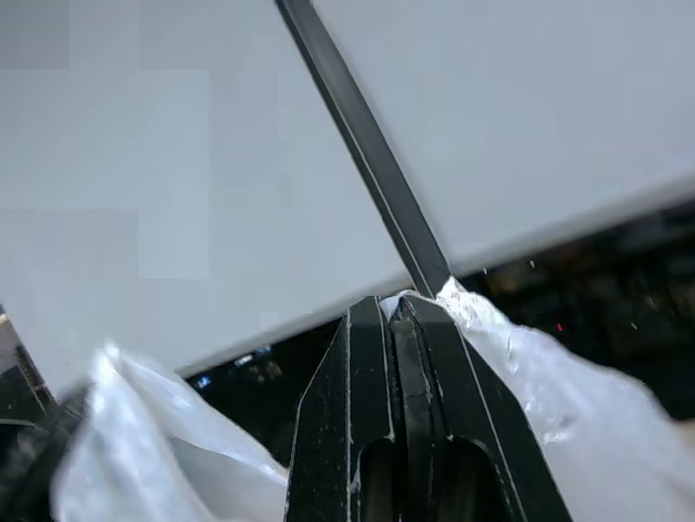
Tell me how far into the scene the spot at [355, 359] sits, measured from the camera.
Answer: It's roughly 7.0 cm from the lens.
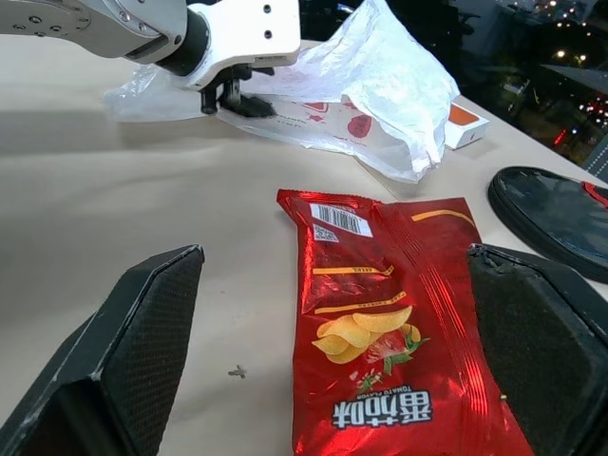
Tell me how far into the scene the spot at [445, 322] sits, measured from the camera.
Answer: It's roughly 18.0 cm from the lens.
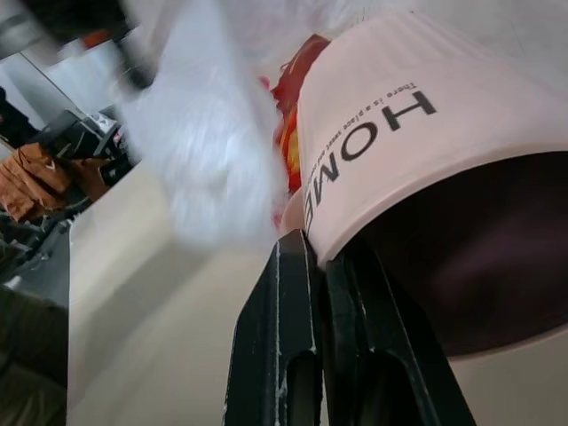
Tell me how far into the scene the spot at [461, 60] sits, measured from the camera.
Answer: It's roughly 8.9 cm from the lens.
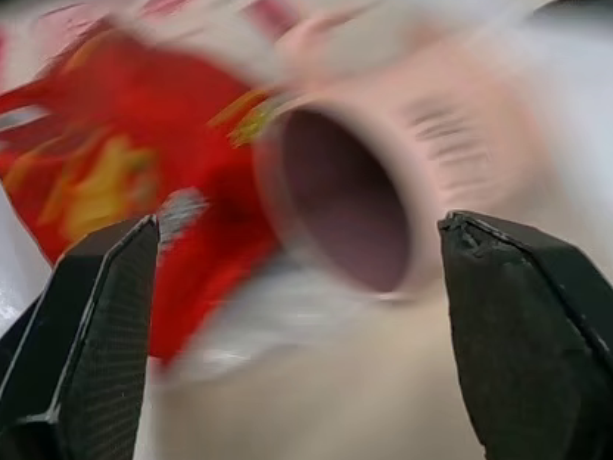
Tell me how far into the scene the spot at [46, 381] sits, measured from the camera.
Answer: It's roughly 5.8 cm from the lens.
